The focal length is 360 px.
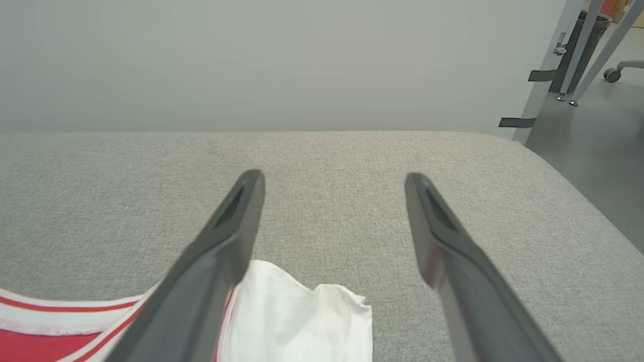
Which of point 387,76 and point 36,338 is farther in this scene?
point 387,76

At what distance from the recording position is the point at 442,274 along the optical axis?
0.082 m

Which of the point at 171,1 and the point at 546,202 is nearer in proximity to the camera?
the point at 546,202

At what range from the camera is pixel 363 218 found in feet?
1.013

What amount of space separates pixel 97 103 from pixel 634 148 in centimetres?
159.6

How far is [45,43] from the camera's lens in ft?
1.726

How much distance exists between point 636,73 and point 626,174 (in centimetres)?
113.9

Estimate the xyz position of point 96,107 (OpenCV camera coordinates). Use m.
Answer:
(-0.389, -0.127, 0.595)

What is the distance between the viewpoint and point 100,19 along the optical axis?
0.503 m

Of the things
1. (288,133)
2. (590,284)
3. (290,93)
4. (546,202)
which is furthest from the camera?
(290,93)

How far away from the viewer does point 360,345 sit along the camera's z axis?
0.223m

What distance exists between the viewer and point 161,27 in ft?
1.669

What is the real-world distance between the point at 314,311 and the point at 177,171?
19.0 centimetres

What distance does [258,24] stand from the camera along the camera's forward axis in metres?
0.506

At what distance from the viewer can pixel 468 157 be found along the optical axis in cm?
40.3

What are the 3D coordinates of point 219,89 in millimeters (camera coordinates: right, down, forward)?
(-169, -151, 571)

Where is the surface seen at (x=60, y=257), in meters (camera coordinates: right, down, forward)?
(-0.185, 0.054, 0.253)

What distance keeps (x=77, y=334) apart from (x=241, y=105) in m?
0.436

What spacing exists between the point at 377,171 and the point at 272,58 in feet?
0.939

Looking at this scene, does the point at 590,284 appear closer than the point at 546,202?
Yes

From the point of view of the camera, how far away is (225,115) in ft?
1.969

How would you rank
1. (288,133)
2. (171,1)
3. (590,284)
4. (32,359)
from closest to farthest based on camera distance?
(32,359) < (590,284) < (288,133) < (171,1)

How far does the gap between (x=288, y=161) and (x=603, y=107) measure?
1690 millimetres
